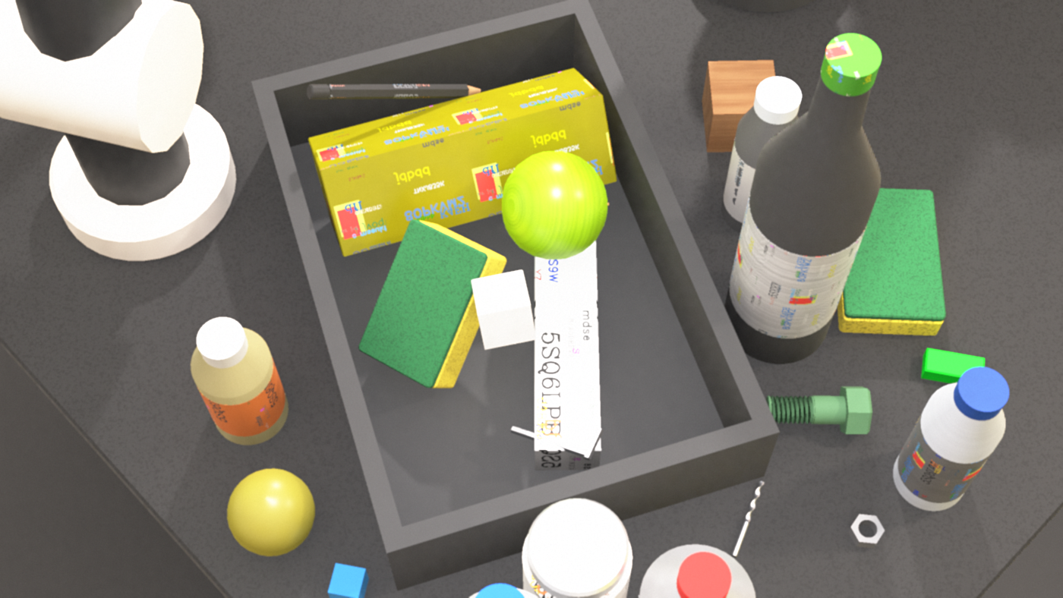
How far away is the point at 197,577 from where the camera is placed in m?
1.630

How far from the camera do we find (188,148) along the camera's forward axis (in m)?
1.080

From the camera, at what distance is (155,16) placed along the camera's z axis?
92.8 cm

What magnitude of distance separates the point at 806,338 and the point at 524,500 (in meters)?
0.240

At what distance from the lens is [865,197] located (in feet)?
2.848

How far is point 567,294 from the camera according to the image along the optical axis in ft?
3.337

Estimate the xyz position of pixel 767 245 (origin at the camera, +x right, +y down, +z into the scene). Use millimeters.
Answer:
(148, -34, 912)

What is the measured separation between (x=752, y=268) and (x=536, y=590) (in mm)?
259

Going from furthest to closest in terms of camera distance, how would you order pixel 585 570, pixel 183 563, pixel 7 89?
1. pixel 183 563
2. pixel 7 89
3. pixel 585 570

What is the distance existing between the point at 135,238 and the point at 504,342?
290 millimetres

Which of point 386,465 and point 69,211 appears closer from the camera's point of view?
point 386,465

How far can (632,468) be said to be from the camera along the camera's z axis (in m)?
0.914

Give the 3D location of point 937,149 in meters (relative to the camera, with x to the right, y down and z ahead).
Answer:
(0.314, -0.115, 1.121)

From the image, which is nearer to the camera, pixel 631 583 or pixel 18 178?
pixel 631 583

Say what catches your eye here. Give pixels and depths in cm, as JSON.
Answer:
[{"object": "ball", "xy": [271, 512], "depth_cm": 92.3}, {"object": "bottle", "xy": [807, 213], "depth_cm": 86.6}]

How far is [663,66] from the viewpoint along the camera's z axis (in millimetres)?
1162

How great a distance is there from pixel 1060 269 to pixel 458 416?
0.457m

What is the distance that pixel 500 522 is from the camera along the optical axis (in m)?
0.905
